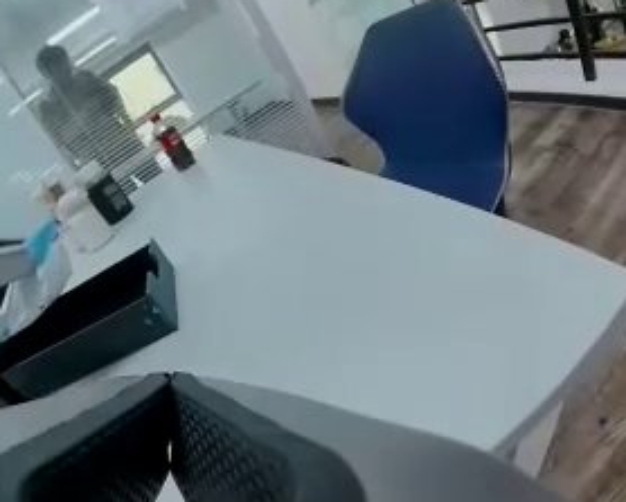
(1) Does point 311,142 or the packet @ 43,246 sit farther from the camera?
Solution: Point 311,142.
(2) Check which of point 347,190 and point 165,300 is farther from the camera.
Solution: Point 347,190.
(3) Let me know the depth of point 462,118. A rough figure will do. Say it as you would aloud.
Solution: Seven hundred forty-three millimetres.
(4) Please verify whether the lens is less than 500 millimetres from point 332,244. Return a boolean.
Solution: True
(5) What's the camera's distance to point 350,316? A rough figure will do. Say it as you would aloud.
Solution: Two hundred forty-two millimetres.
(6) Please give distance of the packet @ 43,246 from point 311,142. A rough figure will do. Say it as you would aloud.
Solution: One thousand six hundred seven millimetres.
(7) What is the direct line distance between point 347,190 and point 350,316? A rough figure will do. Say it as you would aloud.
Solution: One hundred seventy-six millimetres.
